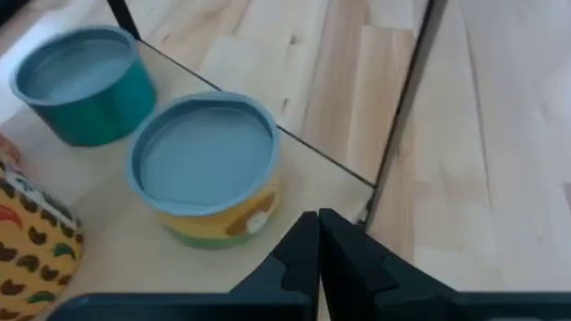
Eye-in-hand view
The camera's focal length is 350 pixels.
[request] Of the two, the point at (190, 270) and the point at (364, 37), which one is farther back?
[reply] point at (364, 37)
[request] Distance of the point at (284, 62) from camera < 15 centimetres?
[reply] no
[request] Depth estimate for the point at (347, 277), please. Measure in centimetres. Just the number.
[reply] 7.2
